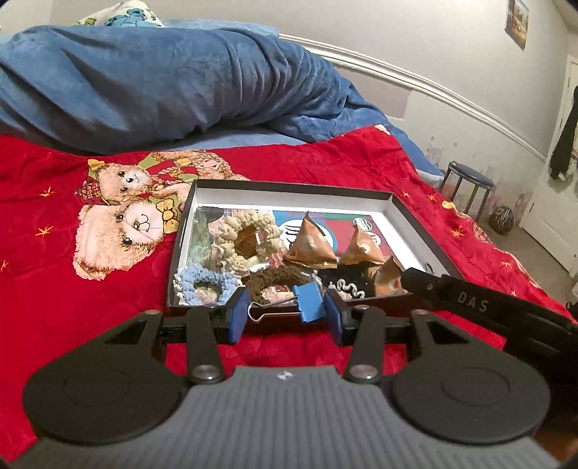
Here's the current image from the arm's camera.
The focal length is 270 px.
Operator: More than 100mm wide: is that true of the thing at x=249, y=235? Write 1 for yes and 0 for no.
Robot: 0
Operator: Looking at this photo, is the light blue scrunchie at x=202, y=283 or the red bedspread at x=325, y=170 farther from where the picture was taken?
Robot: the red bedspread
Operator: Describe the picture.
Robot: A gripper holds a blue clip in front of an open box of scrunchies and other small items on a red bedspread with teddy bears on it, with a crumpled blue duvet behind.
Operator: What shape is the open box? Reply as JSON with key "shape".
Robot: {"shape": "rectangular"}
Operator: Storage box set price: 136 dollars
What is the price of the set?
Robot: 136 dollars
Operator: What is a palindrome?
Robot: A palindrome is a word or phrase that reads the same backwards as forwards.
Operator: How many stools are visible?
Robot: just one
